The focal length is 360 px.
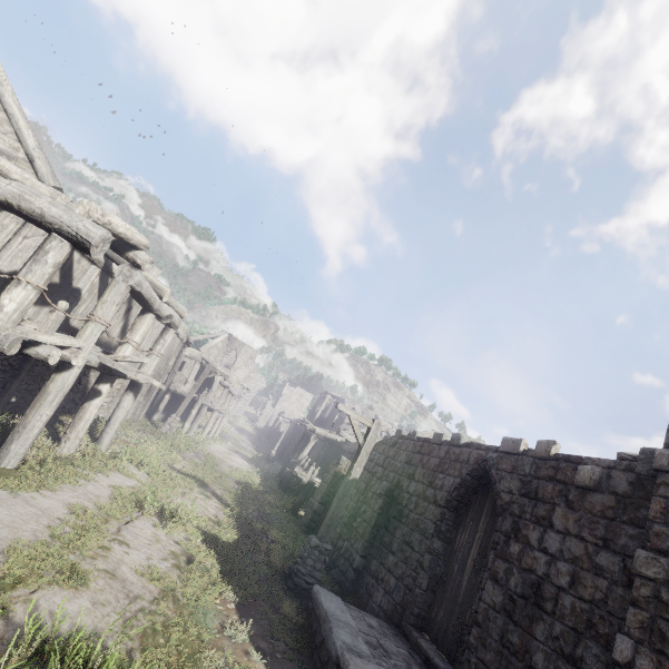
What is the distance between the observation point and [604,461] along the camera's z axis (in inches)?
241

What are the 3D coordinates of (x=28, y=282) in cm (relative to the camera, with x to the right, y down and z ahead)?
(-508, -86, 596)

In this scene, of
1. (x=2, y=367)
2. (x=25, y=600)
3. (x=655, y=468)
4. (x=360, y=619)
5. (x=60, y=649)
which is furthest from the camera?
(x=2, y=367)

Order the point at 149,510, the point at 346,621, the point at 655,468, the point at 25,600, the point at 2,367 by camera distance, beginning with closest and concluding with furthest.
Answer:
the point at 25,600 < the point at 655,468 < the point at 346,621 < the point at 149,510 < the point at 2,367

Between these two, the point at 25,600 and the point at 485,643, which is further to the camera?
the point at 485,643

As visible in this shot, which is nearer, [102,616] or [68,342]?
[102,616]

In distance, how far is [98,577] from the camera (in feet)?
16.2

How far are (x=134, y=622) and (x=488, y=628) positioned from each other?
5.87 metres

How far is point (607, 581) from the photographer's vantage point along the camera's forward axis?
16.9 feet

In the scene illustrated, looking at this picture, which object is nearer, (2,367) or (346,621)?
(346,621)

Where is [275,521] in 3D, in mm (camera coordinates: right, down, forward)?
(-2346, 7484, 14207)

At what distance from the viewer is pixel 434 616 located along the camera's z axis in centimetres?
807

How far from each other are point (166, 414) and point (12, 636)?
2535 cm

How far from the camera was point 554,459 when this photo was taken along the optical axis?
6.99 meters

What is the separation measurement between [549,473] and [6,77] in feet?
52.2

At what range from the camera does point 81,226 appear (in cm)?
647

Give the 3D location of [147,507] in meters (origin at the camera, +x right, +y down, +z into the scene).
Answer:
(-4.28, 3.97, 8.19)

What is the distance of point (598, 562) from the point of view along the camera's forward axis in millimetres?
5393

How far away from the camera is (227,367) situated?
177 feet

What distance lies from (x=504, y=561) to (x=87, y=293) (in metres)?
12.9

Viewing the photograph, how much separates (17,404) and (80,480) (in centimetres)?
409

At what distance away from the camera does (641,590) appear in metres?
4.50

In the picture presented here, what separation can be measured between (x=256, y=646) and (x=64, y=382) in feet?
21.1
